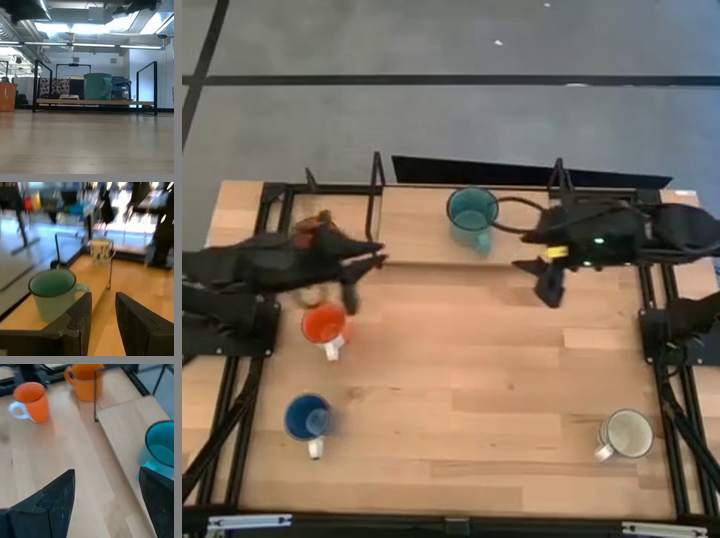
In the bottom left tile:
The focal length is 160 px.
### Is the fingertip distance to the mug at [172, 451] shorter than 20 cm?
No.

